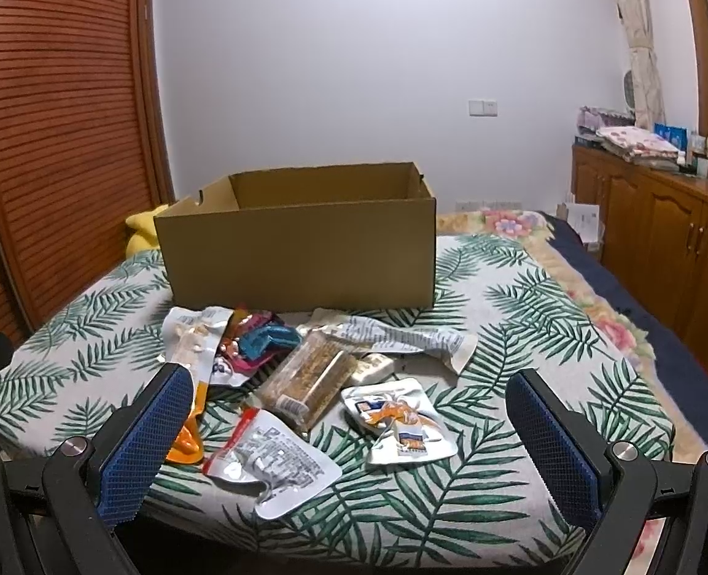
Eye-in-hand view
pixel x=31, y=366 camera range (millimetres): 320
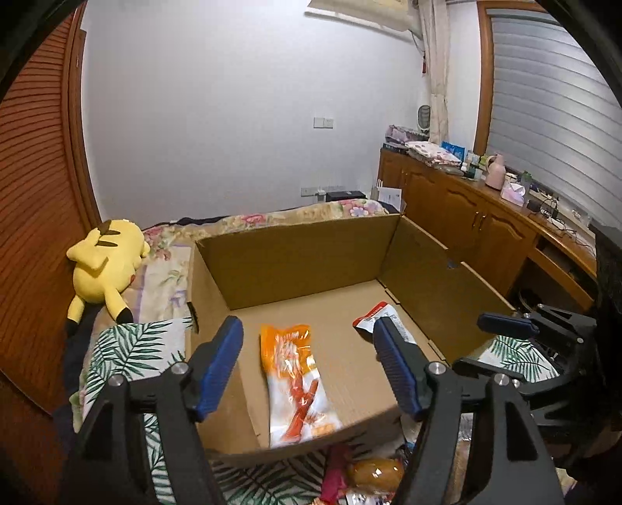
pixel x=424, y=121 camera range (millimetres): 1813
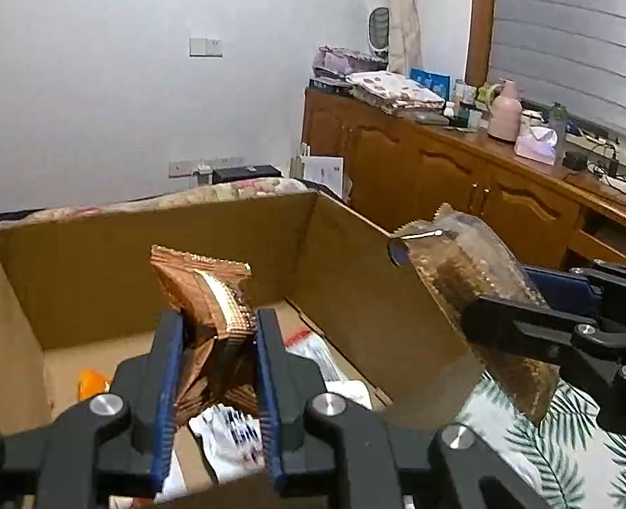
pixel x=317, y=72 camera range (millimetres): 2145
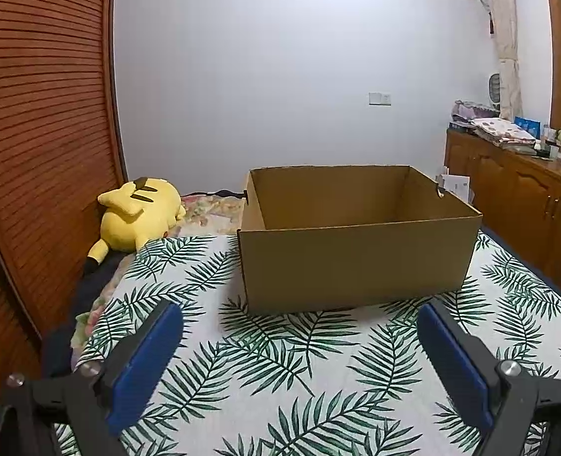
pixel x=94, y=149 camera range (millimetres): 931
